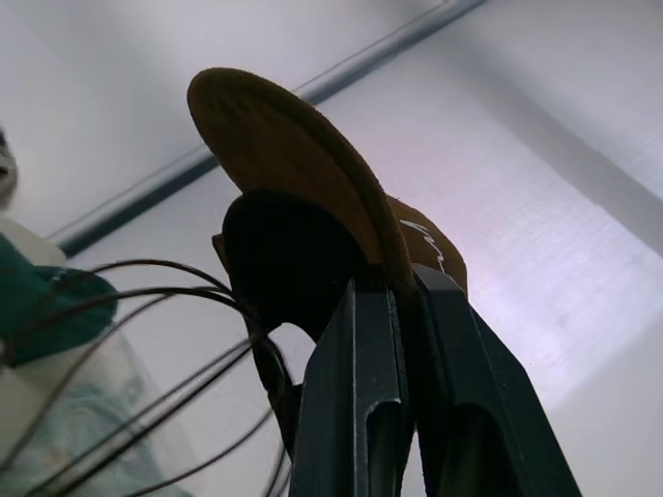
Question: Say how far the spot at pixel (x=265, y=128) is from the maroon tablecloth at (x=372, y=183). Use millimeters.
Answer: Not found.

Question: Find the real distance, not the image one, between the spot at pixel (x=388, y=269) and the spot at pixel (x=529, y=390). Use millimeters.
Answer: Approximately 33 mm.

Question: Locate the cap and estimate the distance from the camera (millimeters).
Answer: (x=299, y=167), 105 mm

